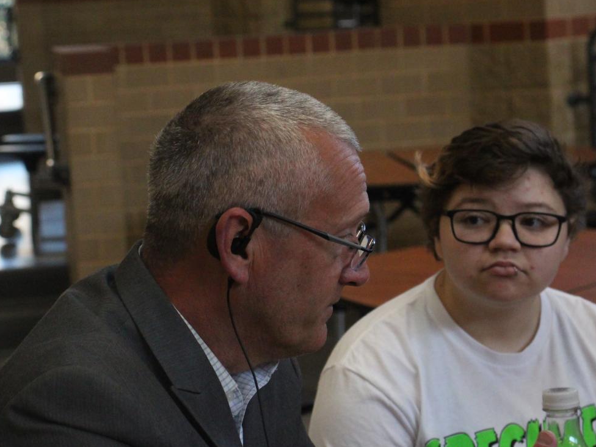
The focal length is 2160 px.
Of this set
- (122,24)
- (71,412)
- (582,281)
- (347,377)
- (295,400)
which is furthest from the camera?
(122,24)

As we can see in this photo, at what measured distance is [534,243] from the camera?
3.94m

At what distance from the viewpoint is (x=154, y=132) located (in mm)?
10361

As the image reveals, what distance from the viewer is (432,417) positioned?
3667 mm

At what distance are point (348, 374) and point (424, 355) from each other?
0.15 m

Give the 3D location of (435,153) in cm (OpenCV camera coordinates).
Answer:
(56, -28, 879)

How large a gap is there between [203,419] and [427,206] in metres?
1.85

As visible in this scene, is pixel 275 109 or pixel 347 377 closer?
pixel 275 109

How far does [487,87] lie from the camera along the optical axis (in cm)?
1139

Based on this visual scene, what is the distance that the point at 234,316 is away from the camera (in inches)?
96.3

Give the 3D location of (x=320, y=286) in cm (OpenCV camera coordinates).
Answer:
(3, 7, 246)

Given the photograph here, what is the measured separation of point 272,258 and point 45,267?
854cm

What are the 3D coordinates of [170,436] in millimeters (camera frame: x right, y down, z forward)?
(-132, 220, 2235)

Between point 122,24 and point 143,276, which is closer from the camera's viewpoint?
point 143,276

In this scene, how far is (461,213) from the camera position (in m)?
4.00

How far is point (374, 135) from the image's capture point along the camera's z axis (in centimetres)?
1111

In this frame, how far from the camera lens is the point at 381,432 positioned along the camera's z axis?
142 inches

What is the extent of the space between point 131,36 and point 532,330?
15355mm

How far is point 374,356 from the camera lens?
147 inches

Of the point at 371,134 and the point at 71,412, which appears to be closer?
the point at 71,412

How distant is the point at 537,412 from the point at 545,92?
749 cm

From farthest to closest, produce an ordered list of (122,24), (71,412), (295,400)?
(122,24), (295,400), (71,412)

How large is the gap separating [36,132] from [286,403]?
15.9m
